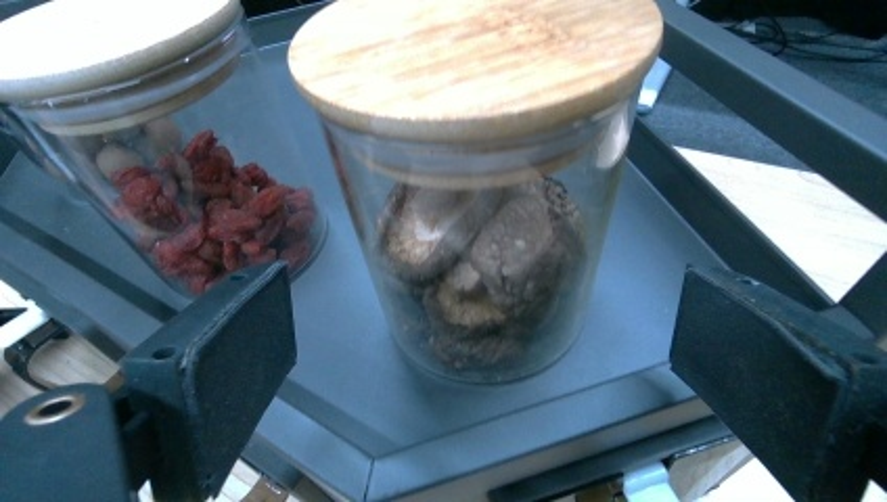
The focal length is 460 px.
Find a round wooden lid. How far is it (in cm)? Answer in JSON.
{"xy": [448, 70], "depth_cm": 7.2}
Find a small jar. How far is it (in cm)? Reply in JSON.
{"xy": [139, 109], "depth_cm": 10.6}
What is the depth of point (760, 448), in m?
0.069
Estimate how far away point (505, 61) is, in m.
0.072
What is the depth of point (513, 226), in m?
0.085
